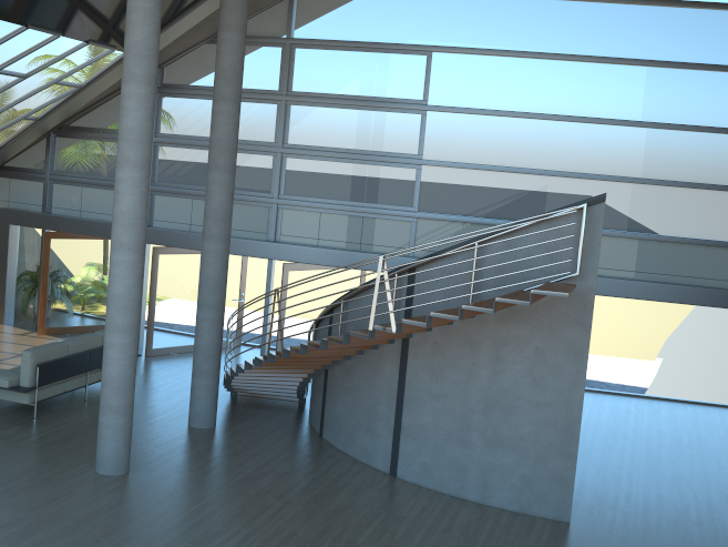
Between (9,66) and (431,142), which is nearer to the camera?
(9,66)

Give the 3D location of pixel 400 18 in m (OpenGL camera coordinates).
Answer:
(0.61, 4.22, -16.20)

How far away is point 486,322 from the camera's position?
11151mm

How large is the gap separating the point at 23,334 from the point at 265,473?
28.4 feet

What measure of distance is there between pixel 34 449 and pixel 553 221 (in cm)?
663

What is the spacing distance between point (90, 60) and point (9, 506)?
832cm

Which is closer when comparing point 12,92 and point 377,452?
point 377,452

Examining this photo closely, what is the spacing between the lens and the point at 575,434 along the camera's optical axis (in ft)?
35.6

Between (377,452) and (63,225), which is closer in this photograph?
(377,452)

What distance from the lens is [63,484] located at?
1063 centimetres

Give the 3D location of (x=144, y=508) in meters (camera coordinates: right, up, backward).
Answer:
(-2.26, -2.42, -10.15)

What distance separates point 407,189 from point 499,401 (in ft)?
19.8

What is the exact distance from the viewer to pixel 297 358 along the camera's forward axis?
39.7ft

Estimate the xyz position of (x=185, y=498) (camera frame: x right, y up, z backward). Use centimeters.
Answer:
(-191, -241, -1055)

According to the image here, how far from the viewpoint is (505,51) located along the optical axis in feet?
52.0

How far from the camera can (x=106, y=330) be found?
1094 cm

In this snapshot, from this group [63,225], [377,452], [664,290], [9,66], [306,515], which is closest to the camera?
[306,515]

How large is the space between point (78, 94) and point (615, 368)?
11806mm

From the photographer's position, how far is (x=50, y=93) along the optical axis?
54.3 feet

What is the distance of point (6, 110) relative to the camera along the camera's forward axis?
16.4 m

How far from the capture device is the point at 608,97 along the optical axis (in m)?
15.8

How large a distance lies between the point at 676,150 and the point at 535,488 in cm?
709

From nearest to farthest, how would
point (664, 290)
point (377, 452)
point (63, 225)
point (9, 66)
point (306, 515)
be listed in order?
point (306, 515)
point (377, 452)
point (9, 66)
point (664, 290)
point (63, 225)
